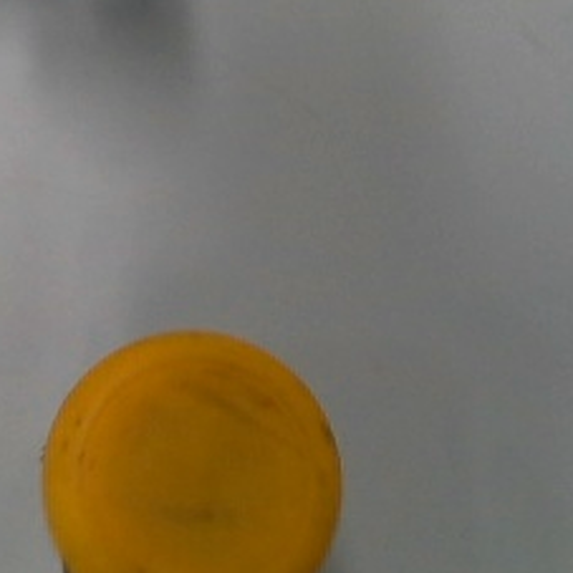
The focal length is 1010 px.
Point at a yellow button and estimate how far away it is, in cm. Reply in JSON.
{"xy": [193, 483], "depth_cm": 12.0}
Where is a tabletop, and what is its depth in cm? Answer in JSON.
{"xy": [554, 64], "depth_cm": 23.3}
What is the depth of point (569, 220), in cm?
22.0
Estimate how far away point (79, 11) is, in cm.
22.9
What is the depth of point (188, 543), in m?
0.12
